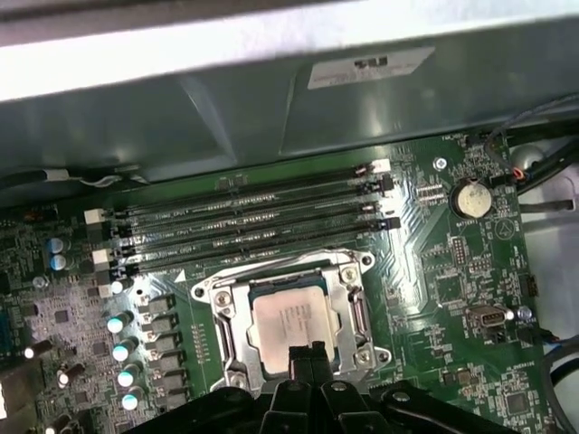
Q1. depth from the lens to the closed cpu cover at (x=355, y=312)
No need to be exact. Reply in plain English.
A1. Estimated at 0.20 meters.

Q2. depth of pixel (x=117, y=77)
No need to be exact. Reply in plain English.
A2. Estimated at 0.05 meters.

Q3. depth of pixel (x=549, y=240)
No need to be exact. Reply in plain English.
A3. Estimated at 0.23 meters.

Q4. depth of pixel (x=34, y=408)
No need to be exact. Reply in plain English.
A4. Estimated at 0.19 meters.

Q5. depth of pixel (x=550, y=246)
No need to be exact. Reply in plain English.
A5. Estimated at 0.23 meters.

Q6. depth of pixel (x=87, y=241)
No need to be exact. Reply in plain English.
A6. Estimated at 0.19 meters.

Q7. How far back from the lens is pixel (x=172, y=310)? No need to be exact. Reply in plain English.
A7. It's roughly 0.19 meters from the lens.

